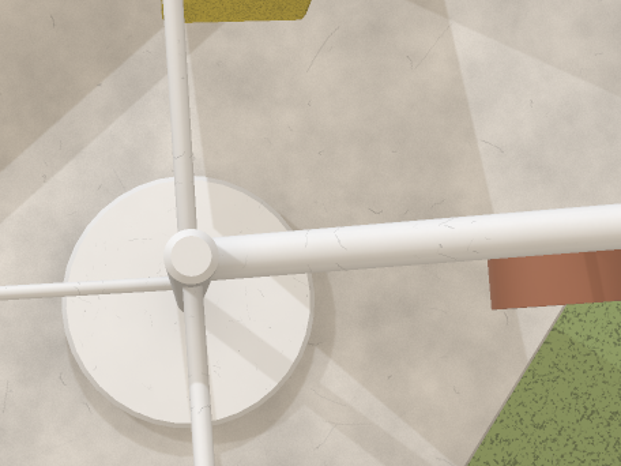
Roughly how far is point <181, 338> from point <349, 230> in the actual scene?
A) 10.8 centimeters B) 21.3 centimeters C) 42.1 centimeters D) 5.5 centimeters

C)

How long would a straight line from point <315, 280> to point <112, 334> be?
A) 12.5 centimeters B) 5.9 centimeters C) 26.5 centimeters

A)

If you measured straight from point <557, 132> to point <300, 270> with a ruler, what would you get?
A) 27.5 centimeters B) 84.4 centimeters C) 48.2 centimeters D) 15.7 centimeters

C)

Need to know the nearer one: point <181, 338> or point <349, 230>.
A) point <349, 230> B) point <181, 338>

A)

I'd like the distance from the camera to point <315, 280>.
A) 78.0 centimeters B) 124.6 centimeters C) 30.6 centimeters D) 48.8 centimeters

A)

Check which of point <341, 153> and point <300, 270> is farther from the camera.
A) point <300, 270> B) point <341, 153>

B)

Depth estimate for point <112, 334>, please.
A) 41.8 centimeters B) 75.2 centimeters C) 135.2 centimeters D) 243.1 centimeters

B)

